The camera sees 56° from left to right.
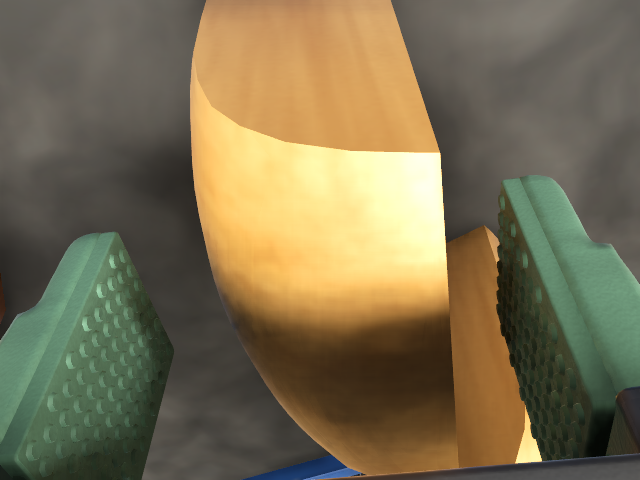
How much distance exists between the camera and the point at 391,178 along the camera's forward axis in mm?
86

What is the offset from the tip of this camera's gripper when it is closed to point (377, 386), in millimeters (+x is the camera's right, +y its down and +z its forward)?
(11, 20, -17)

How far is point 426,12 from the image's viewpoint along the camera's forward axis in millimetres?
185

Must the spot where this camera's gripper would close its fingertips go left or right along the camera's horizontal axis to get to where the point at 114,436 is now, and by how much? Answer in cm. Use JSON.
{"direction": "left", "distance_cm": 3.8}

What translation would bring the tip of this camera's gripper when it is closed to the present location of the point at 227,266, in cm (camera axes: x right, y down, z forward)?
(-1.7, -0.3, -2.0)

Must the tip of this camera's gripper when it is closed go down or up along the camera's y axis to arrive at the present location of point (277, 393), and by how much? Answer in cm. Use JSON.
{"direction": "down", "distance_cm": 2.6}

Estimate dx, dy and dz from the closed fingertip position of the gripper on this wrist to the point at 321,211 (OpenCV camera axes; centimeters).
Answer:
(0.1, -1.2, -4.0)

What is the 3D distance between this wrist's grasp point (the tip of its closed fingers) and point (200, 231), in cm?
11.3

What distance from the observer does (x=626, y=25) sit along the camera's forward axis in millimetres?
190

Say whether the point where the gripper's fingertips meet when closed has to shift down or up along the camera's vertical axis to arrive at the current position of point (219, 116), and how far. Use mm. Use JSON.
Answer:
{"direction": "up", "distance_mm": 28}

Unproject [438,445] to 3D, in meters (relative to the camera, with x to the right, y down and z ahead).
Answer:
(0.025, 0.043, 0.128)

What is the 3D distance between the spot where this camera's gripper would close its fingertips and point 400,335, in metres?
0.031

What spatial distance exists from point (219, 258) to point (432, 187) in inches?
1.80

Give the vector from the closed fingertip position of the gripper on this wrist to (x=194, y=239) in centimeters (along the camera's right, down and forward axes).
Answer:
(-4.9, -0.8, 10.5)

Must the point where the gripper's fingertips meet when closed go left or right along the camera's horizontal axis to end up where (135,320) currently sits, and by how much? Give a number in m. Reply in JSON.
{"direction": "left", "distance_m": 0.038}

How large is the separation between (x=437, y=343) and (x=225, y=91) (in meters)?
0.059

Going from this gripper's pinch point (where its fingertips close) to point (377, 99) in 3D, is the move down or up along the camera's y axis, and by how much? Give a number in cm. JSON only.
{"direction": "up", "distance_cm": 3.1}

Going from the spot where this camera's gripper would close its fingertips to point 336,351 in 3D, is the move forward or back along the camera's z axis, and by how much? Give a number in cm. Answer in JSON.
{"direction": "back", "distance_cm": 2.3}

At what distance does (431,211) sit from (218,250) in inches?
1.69

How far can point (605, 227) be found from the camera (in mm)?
241
